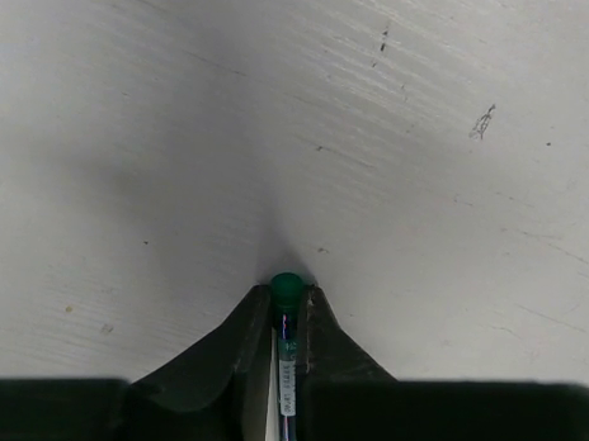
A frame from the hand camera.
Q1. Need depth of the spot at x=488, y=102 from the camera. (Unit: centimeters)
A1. 11.5

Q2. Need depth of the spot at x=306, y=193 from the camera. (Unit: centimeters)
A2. 12.9

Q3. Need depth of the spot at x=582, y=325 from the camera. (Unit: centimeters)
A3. 15.7

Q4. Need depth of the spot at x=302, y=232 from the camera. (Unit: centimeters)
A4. 13.7

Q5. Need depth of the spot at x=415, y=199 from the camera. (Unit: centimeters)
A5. 13.0

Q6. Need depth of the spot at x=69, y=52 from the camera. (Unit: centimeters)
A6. 10.9

